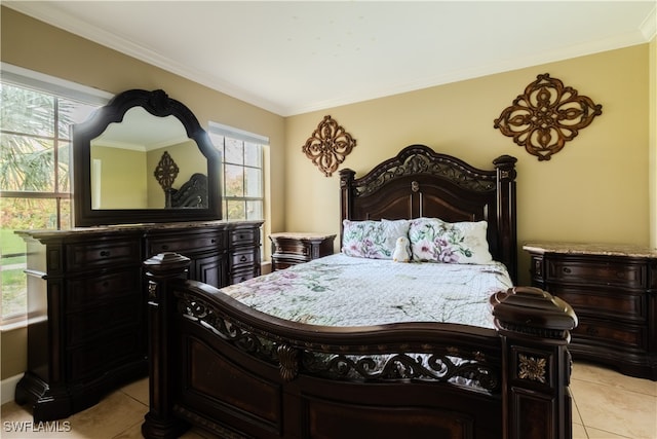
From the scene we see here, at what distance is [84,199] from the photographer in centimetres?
222

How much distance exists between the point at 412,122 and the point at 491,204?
122cm

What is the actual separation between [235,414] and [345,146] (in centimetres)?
306

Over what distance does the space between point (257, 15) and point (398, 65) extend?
1.43 m

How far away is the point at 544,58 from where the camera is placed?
274cm

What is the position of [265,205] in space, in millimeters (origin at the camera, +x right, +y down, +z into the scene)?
(-850, -193, 4051)

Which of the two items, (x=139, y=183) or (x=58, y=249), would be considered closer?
(x=58, y=249)

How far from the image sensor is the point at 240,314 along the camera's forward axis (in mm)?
1285

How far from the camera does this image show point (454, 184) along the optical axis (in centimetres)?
304

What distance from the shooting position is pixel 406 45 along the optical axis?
8.39 feet

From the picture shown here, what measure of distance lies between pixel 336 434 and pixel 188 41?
2.85 meters

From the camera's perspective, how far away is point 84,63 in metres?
2.23

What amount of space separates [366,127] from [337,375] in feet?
10.1

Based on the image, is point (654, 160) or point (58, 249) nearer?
point (58, 249)

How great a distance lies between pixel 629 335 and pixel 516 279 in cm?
83

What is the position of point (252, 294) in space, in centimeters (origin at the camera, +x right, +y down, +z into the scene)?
(-45, 44, 177)

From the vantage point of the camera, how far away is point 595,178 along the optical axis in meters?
2.63

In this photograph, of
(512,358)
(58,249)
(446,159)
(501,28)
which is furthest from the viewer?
(446,159)

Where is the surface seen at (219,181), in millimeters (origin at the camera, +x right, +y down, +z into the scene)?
(-1197, -416, 3293)

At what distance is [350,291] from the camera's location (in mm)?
1806

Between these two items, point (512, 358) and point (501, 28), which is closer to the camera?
point (512, 358)

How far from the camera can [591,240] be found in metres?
2.65

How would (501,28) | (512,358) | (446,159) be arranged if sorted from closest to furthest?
(512,358)
(501,28)
(446,159)
